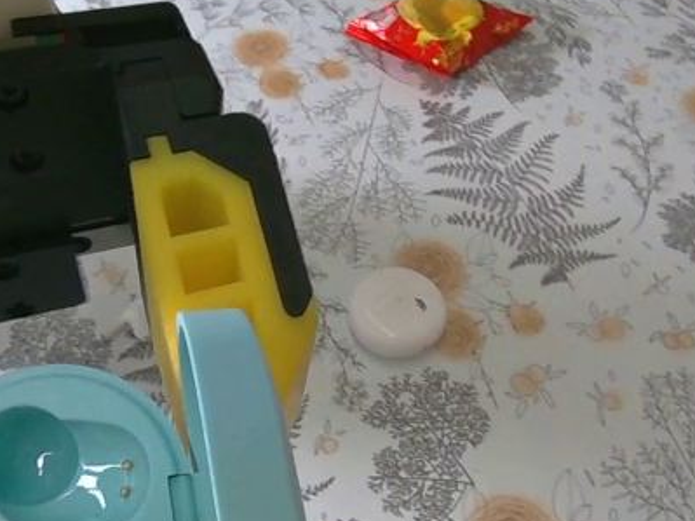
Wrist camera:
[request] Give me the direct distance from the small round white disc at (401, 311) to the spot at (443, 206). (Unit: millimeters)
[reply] 94 mm.
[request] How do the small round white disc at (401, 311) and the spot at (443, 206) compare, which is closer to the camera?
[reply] The small round white disc at (401, 311).
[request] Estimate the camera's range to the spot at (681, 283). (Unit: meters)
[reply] 0.389 m.
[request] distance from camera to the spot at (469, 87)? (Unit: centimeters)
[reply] 47.6 cm.
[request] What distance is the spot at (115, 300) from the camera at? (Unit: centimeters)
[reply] 35.7 cm.
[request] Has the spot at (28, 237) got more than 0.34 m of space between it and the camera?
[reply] No.
